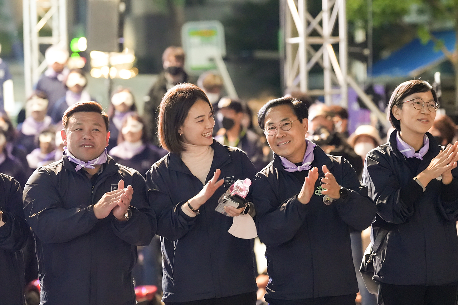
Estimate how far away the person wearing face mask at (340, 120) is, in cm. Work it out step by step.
Endpoints: (337, 105), (346, 139)
Actual size ≈ 40.1 cm
Size in the image = √((346 − 337)² + (139 − 105)²) = 35 px
Focal length ≈ 1140 px
Distance from the camera = focal length × actual size ÷ size in the image = 1140 × 40.1 ÷ 35 = 1306.1 cm
